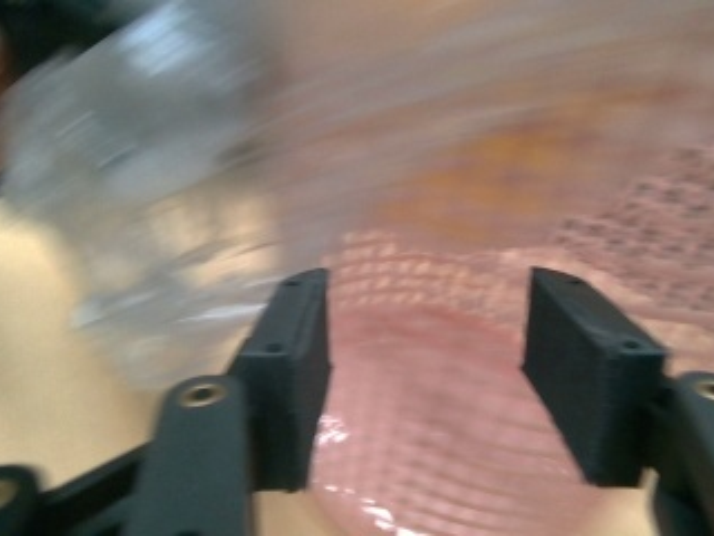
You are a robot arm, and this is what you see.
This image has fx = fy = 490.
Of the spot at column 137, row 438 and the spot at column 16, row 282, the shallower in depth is the spot at column 137, row 438.
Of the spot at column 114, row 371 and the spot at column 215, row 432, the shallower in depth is the spot at column 215, row 432.
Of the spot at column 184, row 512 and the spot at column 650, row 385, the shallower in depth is the spot at column 184, row 512.
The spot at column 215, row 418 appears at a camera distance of 6.4 centimetres.
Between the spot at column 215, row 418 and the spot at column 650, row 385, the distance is 6.4 centimetres.
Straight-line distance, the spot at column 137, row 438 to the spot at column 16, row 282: 17.0 centimetres.
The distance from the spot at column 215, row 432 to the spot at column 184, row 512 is 1.2 centimetres.
